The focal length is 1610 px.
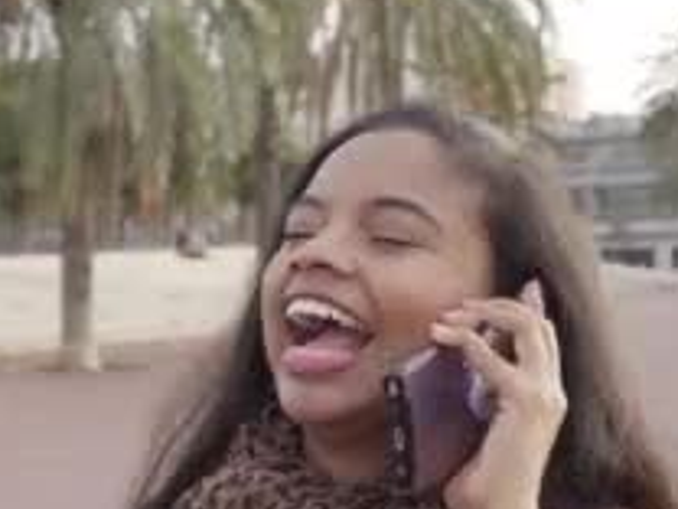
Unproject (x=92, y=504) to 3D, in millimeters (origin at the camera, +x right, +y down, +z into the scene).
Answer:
(-1437, 1464, 9313)

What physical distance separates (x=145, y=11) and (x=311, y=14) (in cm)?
263

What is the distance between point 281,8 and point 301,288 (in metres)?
19.2

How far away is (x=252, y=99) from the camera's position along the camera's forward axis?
20448 millimetres

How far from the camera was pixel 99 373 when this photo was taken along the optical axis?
21351mm

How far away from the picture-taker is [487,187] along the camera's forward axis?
1469 mm

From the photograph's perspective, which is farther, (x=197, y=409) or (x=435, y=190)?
(x=197, y=409)

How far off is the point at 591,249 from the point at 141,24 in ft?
60.9

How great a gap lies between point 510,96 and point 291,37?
4.78 metres

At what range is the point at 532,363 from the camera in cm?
121

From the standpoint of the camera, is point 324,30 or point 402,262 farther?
point 324,30

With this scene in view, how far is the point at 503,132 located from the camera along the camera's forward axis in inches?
61.4

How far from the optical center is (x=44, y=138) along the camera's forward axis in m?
19.3

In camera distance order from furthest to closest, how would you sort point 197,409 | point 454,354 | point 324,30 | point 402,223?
point 324,30 → point 197,409 → point 402,223 → point 454,354

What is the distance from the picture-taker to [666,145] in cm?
6085

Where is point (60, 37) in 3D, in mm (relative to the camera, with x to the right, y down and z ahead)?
(-3424, -2681, 19653)

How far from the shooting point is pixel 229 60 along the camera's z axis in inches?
792

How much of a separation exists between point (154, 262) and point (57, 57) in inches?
738

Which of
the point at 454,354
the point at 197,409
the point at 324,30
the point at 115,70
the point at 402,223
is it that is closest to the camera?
the point at 454,354

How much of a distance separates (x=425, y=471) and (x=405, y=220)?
0.32m

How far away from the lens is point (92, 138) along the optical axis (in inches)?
785

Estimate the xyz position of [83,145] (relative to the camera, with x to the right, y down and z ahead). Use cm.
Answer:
(-314, -135, 1960)

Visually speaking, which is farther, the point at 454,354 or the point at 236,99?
the point at 236,99
